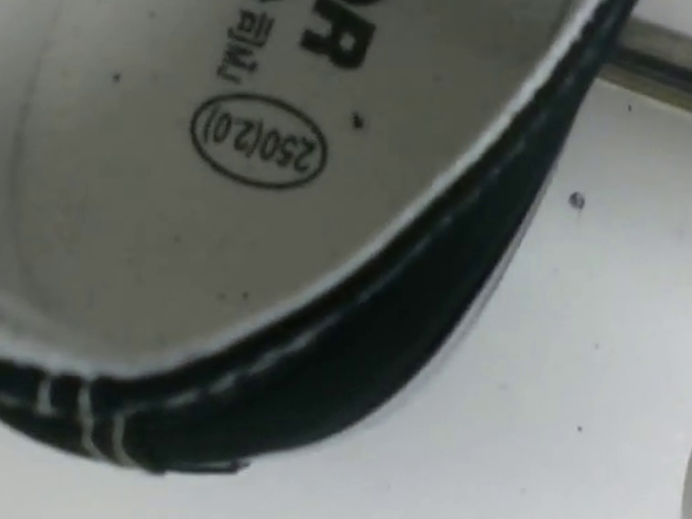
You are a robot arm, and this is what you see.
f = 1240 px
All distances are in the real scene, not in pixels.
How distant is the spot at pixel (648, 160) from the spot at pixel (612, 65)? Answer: 0.8 inches
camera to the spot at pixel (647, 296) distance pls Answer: 9.4 inches
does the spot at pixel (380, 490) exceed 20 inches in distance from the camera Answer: no
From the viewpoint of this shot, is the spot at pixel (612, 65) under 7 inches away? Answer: no
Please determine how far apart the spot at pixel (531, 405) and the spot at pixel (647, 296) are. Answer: 1.2 inches
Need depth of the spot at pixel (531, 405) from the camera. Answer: 9.3 inches
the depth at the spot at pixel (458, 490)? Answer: 9.2 inches
